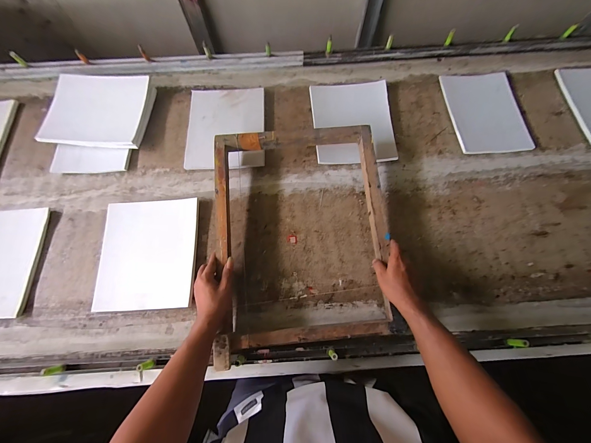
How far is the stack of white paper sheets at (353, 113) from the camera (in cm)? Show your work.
Edge pixels: (349, 84), (358, 163)
Physical size: about 23.2 cm
Apparent size = sqrt((358 - 349)^2 + (163 - 84)^2) = 80 px
Focal length: about 260 px
Distance = focal length * physical size / apparent size = 260 * 23.2 / 80 = 75.4 cm
